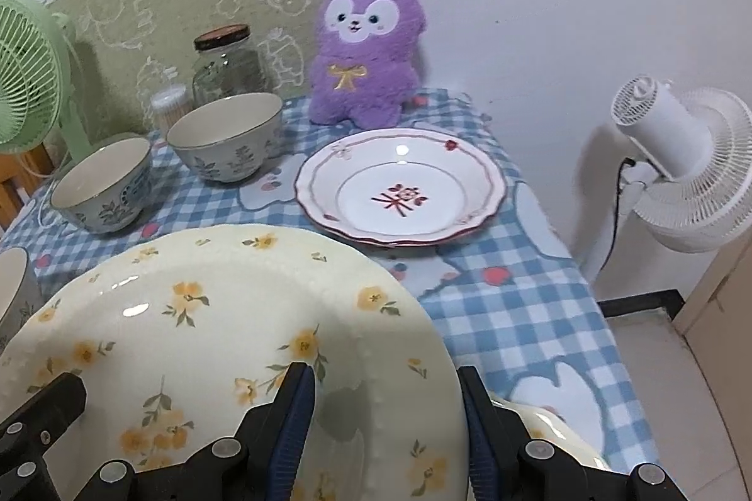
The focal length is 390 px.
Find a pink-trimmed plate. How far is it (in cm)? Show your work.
Location: (389, 185)
Edges: (296, 187), (505, 187)
Span in pixels = 505 − 296 = 209 px
True span ≈ 17.5 cm
Depth = focal length × true span ÷ span in pixels = 390 × 17.5 ÷ 209 = 32.7 cm
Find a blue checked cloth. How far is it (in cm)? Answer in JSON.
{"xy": [508, 299], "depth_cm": 26.5}
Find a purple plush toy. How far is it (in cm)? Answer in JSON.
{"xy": [372, 21], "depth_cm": 37.5}
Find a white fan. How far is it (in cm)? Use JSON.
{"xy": [700, 185], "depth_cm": 40.7}
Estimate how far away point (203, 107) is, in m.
0.380
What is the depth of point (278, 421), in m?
0.087
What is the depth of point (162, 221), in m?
0.349
